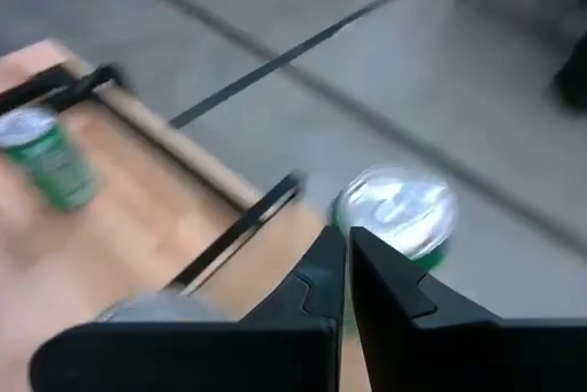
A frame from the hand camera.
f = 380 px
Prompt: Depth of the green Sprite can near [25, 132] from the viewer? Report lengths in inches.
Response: 15.1 in

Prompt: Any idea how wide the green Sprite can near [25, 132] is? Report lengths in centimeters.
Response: 5.6 cm

